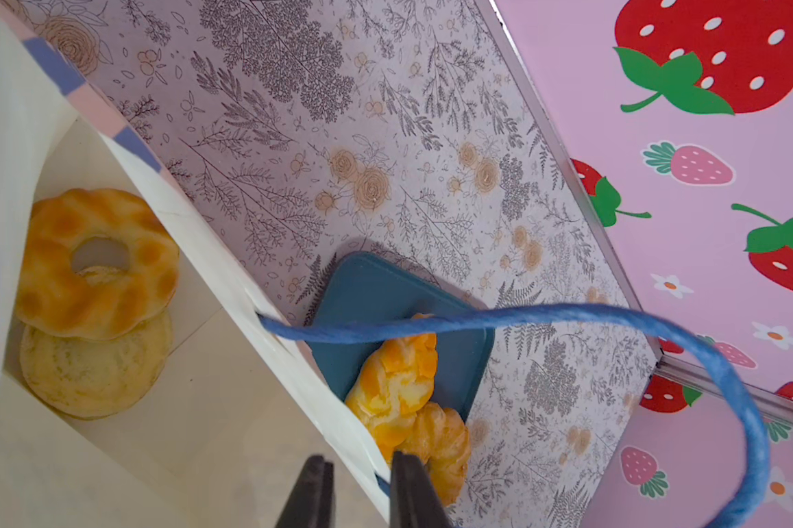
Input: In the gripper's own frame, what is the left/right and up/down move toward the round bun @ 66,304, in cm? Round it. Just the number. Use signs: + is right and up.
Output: (-18, -9)
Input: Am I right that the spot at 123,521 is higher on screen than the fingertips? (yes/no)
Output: No.
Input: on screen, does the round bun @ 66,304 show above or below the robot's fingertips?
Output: Above.
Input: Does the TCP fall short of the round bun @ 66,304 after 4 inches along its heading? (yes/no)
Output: Yes.
